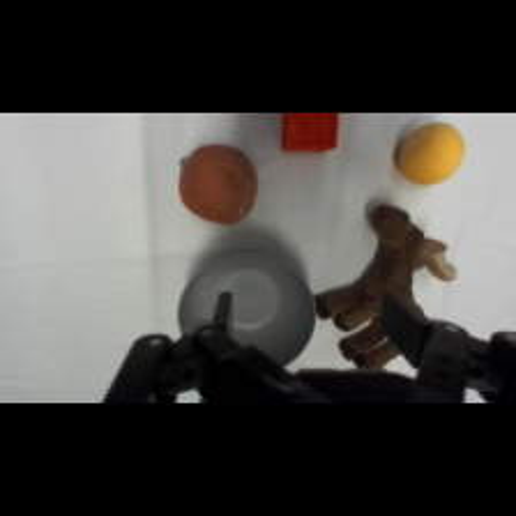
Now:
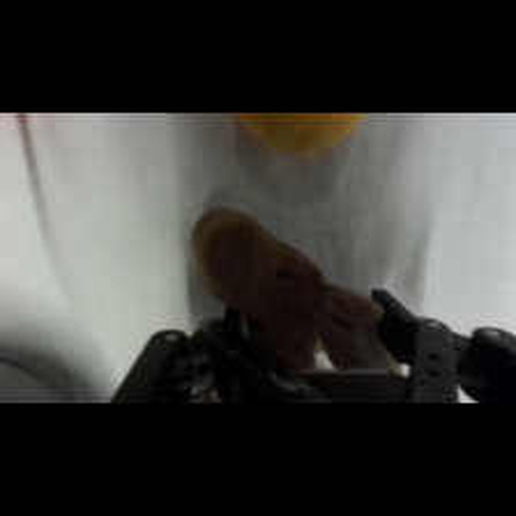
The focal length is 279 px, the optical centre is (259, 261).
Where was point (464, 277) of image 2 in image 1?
[476, 244]
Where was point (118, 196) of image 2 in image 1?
[334, 194]
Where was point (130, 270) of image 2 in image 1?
[330, 226]
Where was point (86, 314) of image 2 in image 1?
[307, 243]
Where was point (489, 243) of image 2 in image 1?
[490, 229]
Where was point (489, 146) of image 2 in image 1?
[495, 186]
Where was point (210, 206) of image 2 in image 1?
[371, 201]
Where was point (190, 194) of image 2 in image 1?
[363, 196]
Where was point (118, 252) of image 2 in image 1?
[328, 217]
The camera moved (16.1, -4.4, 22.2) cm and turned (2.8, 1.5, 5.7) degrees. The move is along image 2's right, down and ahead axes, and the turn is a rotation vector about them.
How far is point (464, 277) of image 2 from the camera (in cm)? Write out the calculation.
Match in image 1: (476, 244)
Lens distortion: small
Corrected for the turn = (476, 244) rotated by (-2.8, -1.5, -5.7) degrees = (462, 237)
Parallax in y = 237 − 277 = -40 px
Pixels from centre = 237 − 261 = -24 px
Depth = (focal length × move down − pixels from centre × move ahead) / parallax = (279 × (-4.4) − (-24) × 22.2) / (-40) = (-1227.6 − (-532.8)) / (-40) = -694.8 / (-40) = 17.4 cm
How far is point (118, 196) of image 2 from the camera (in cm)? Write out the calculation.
Match in image 1: (334, 194)
Lens distortion: small
Corrected for the turn = (334, 194) rotated by (-2.8, -1.5, -5.7) degrees = (319, 202)
Parallax in x = 319 − 118 = 201 px
Pixels from centre = 319 − 259 = 60 px
Depth = (focal length × move right − pixels from centre × move ahead) / parallax = (279 × 16.1 − 60 × 22.2) / 201 = (4491.9 − 1332) / 201 = 3159.9 / 201 = 15.7 cm
